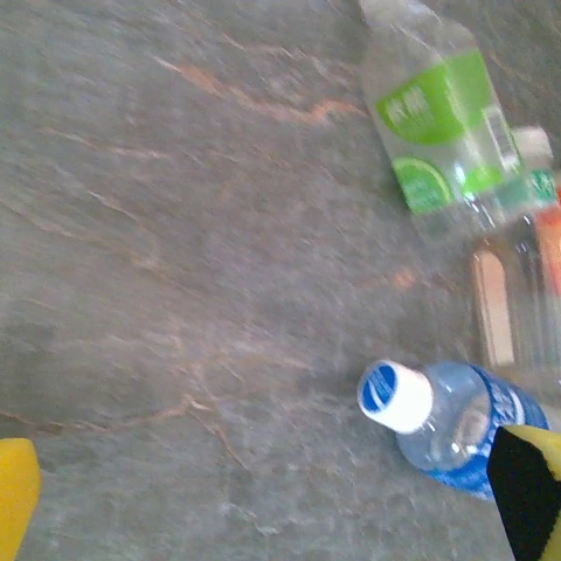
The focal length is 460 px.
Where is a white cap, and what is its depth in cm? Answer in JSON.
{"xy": [395, 394], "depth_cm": 21.3}
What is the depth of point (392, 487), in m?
0.26
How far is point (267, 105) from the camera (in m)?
0.25
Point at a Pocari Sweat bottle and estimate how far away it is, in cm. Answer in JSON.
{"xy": [444, 409], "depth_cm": 22.6}
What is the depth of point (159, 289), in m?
0.21
